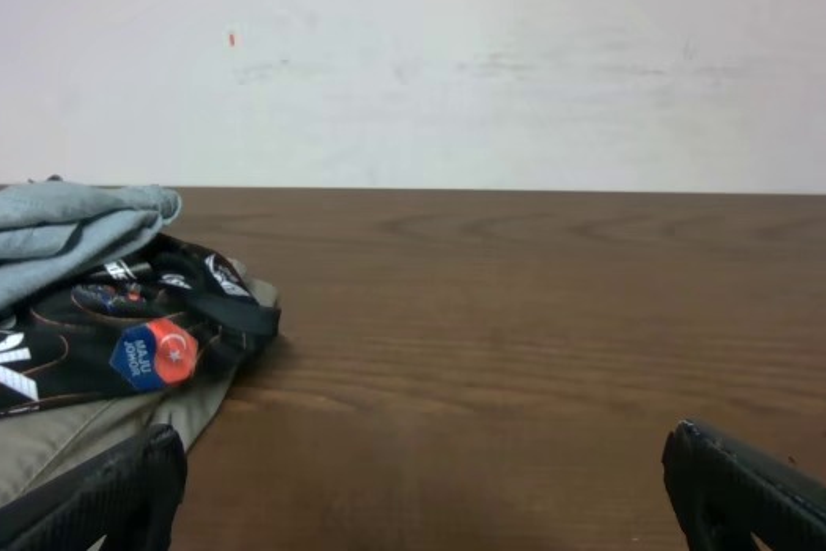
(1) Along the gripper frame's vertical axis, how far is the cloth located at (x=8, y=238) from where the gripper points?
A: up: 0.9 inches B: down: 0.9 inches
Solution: B
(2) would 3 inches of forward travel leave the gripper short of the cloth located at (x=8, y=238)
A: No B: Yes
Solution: B
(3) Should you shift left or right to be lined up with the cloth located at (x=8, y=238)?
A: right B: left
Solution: B
